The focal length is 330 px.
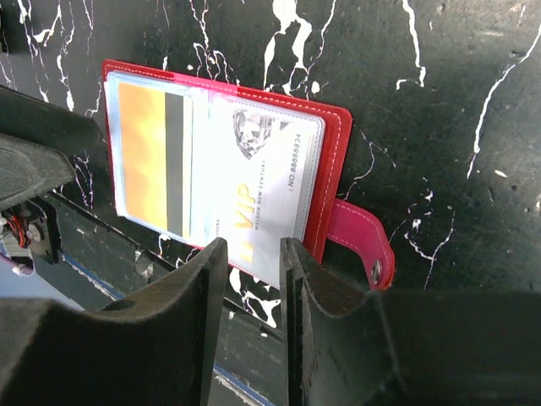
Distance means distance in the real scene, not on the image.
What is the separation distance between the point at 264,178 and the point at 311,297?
93 mm

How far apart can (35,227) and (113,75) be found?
22.1cm

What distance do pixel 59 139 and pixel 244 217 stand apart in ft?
0.388

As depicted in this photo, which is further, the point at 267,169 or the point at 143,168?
the point at 143,168

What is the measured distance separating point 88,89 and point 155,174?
0.085 meters

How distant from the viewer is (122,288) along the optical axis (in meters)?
0.297

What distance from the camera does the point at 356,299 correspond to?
0.077 metres

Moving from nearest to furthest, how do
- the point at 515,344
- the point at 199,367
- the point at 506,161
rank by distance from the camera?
the point at 515,344 < the point at 199,367 < the point at 506,161

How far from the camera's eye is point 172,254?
23.8cm

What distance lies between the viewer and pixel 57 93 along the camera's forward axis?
0.243 m

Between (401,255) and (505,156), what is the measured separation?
0.057 metres

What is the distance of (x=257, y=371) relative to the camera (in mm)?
237

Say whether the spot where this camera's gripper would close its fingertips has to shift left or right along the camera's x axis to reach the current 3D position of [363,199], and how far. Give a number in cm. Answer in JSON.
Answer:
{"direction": "right", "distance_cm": 5.0}

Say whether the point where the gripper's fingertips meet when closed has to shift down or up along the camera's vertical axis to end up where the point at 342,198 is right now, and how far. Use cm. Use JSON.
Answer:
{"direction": "up", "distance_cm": 2.0}

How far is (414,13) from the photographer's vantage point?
0.117 meters

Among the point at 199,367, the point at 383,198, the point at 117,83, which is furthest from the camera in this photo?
the point at 117,83

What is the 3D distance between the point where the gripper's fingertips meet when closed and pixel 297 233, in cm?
2.6

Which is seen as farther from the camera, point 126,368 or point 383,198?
point 383,198

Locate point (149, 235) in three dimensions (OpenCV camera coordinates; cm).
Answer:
(-8.9, 2.2, 24.3)

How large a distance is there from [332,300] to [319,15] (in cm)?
11.4

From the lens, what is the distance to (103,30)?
0.646ft

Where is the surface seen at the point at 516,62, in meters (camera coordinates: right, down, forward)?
(0.080, -0.047, 0.108)

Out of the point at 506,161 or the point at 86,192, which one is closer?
the point at 506,161

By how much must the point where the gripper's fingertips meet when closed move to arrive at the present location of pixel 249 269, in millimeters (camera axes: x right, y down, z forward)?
(-4, 19, 39)

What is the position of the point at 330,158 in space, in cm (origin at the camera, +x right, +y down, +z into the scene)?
(2.6, -2.1, 14.6)

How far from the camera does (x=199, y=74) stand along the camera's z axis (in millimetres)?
173

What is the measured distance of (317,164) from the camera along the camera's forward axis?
0.480 ft
